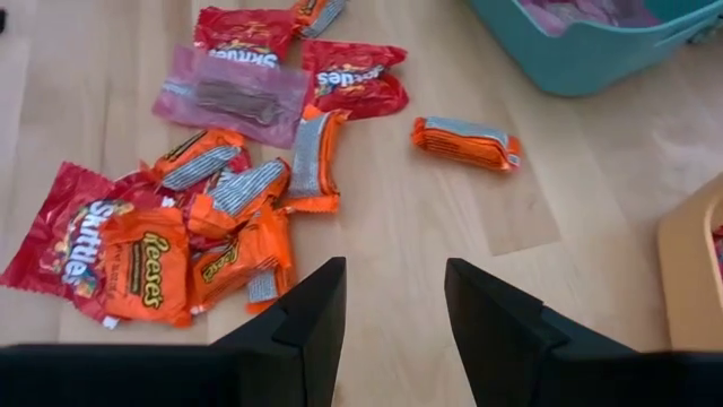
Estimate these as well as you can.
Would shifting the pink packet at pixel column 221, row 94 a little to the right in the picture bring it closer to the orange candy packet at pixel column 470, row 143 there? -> yes
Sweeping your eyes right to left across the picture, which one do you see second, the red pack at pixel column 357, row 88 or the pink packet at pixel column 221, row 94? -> the pink packet
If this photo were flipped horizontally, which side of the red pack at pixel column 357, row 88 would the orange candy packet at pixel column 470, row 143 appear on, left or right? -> left
